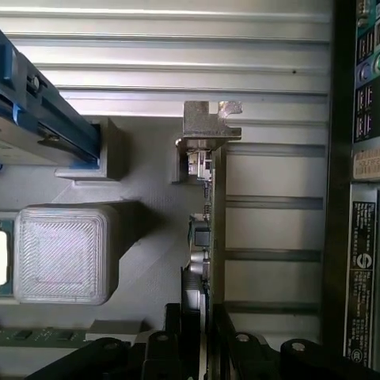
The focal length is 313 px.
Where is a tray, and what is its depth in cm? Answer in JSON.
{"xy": [149, 206], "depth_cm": 22.6}
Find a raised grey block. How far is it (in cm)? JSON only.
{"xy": [65, 253], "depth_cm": 8.5}
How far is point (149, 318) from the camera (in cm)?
22.4
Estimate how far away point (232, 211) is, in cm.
23.1
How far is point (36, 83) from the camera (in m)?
0.102
